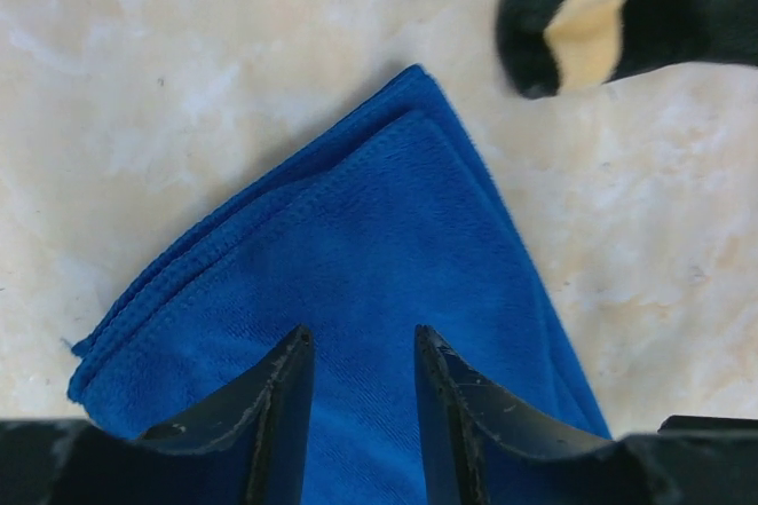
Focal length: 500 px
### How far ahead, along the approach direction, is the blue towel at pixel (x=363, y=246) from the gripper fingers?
~42 mm

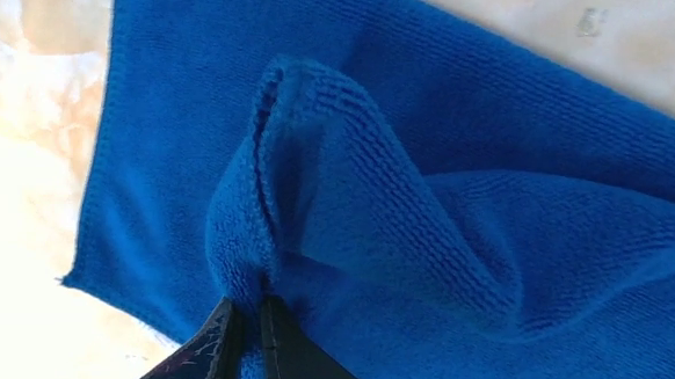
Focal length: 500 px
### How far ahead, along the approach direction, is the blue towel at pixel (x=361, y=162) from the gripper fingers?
~9 mm

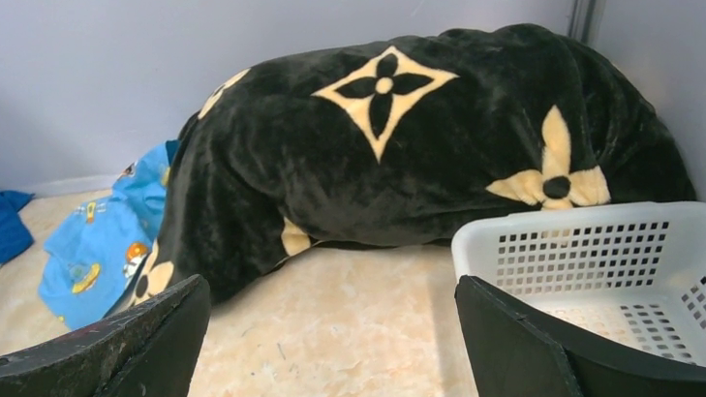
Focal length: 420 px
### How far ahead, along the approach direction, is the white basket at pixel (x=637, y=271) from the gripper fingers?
~161 mm

